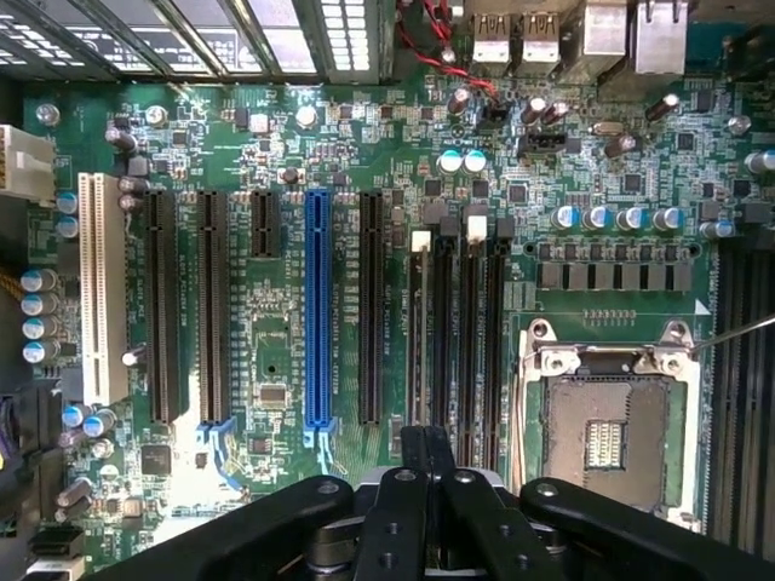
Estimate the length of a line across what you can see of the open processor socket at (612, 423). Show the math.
True size ≈ 7.7 cm
Edges: (513, 423), (699, 424)
Size in the image = √((699 − 513)² + (424 − 423)²) = 186 px
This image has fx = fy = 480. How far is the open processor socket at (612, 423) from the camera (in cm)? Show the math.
Distance = focal length × true size ÷ size in the image = 480 × 7.7 ÷ 186 = 19.9 cm
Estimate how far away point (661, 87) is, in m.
0.171
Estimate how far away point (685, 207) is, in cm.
18.8
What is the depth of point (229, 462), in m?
0.193
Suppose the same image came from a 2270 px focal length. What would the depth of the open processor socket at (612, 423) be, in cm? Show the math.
Distance = focal length × true size ÷ size in the image = 2270 × 7.7 ÷ 186 = 94.0 cm
